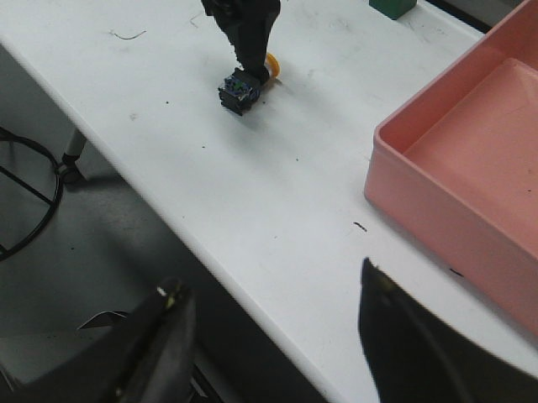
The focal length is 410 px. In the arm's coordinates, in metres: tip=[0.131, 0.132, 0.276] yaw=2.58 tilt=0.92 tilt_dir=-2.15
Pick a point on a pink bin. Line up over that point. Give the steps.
Pink bin: at (452, 174)
Spot straight below the gripper: (270, 402)
Offset right in the image ~ 0.199 m
Offset up in the image ~ 0.216 m
Image right, in the arm's axes = (cos(yaw), sin(yaw)) = (cos(2.58), sin(2.58)) = (-0.846, 0.533)
Image up, in the arm's axes = (-sin(yaw), cos(yaw)) = (-0.533, -0.846)
Move = offset right * image right + offset up * image up = 0.199 * (-0.846, 0.533) + 0.216 * (-0.533, -0.846) = (-0.283, -0.077) m
Goal = tip + move = (0.131, 0.132) + (-0.283, -0.077) = (-0.152, 0.055) m
Length of the move = sqrt((-0.283)**2 + (-0.077)**2) = 0.293 m
Lined up to begin with (within 0.02 m)? 0.293 >= 0.02, so no
